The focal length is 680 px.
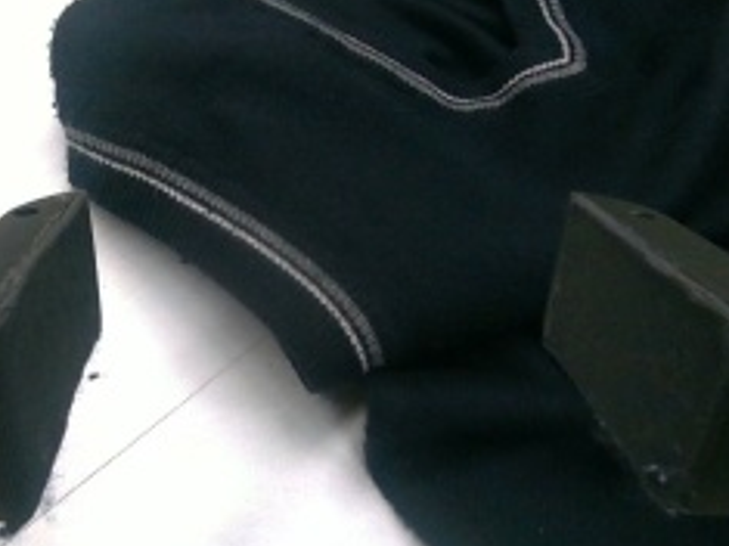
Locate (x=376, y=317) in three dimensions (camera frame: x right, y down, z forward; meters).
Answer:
(0.003, 0.013, 0.202)

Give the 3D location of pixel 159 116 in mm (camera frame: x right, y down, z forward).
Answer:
(-68, -52, 218)

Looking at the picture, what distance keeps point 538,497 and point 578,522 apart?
1.2 cm

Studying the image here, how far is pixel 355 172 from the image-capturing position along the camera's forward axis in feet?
0.738

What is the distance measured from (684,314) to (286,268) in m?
0.131

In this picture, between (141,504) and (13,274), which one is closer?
(13,274)

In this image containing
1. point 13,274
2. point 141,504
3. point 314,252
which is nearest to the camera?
point 13,274

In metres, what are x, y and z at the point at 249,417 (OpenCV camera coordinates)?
(-0.035, 0.044, 0.199)

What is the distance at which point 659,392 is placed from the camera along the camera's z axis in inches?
3.58

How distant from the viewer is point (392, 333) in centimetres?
20.3

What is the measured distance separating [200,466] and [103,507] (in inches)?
1.12

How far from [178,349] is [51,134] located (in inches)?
4.06

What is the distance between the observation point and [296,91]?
23.1 centimetres

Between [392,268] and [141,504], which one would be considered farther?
[392,268]

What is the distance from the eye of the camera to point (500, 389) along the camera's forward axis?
0.206m

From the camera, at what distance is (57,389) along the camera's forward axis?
0.294ft

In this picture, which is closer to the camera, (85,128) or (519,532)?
(519,532)

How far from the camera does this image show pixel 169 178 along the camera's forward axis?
0.691 feet

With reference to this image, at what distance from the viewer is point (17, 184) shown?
0.227 m

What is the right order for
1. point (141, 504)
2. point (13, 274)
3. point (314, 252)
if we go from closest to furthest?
point (13, 274) < point (141, 504) < point (314, 252)

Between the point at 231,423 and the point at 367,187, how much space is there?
87mm

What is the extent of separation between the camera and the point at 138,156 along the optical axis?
212 millimetres
